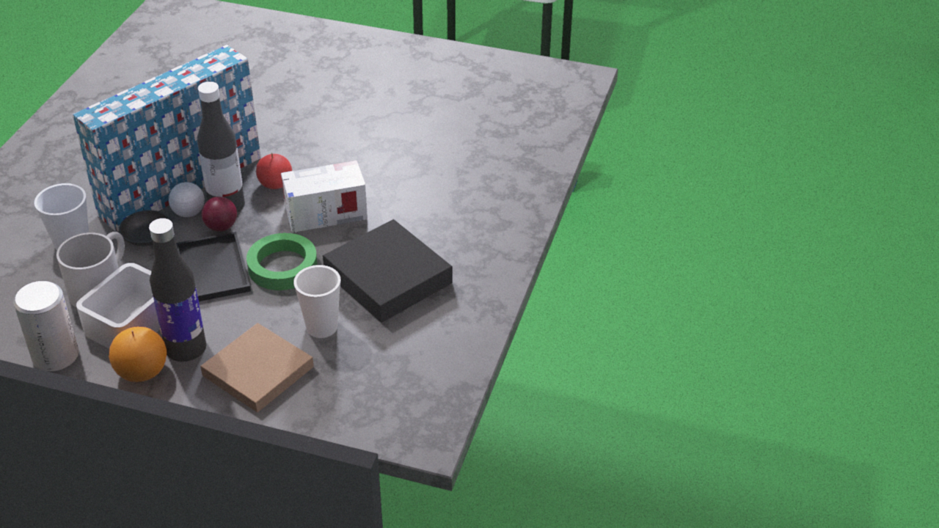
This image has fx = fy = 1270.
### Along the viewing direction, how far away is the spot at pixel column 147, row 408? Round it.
approx. 130 cm

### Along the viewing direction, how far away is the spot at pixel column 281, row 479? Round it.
approx. 130 cm

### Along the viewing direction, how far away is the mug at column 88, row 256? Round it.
approx. 194 cm

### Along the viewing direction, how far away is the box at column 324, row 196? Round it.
approx. 202 cm

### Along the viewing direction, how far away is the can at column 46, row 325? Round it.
approx. 176 cm

